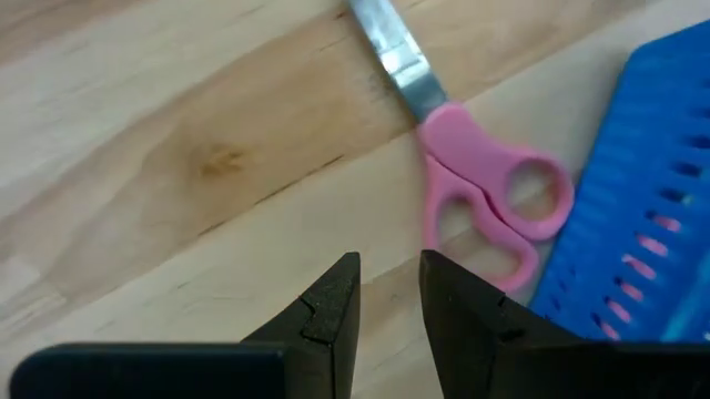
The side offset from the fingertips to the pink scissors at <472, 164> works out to 29mm right.
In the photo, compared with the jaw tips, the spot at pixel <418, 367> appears lower.
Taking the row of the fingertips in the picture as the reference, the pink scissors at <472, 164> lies above it.
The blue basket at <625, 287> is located 70mm from the end effector's fingertips.
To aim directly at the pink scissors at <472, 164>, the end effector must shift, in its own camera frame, up.
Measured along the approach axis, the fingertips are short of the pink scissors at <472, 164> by 24mm.
